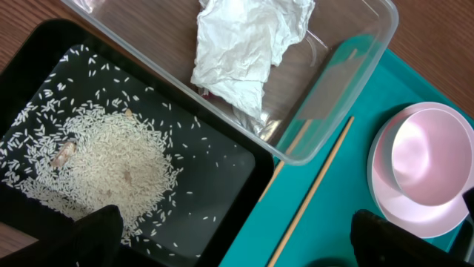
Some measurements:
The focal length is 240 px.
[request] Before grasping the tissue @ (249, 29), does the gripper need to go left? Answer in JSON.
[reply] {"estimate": false}
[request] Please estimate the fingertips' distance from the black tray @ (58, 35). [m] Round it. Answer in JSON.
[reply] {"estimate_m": 0.27}
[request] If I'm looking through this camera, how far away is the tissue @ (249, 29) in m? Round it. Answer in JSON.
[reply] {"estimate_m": 0.25}
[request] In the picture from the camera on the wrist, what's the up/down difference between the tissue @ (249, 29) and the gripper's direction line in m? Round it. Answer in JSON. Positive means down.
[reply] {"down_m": -0.06}
